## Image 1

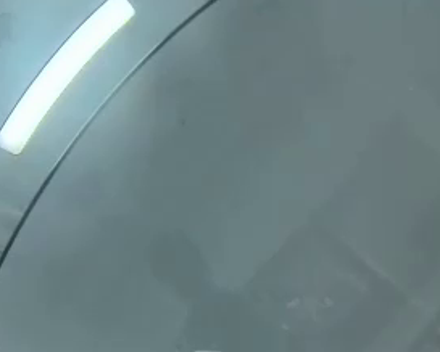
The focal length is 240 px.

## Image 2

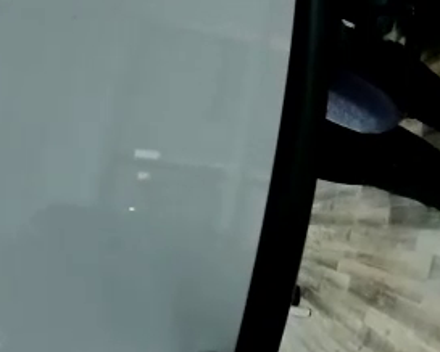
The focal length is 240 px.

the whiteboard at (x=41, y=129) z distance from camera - 0.105 metres
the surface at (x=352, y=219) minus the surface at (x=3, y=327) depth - 1.360 metres
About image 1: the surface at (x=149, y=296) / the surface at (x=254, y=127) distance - 0.238 metres
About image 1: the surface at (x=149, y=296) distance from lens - 0.245 metres
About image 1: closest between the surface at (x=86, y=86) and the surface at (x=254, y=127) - The surface at (x=254, y=127)
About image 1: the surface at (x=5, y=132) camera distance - 1.190 metres
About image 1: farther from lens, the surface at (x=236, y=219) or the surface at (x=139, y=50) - The surface at (x=139, y=50)
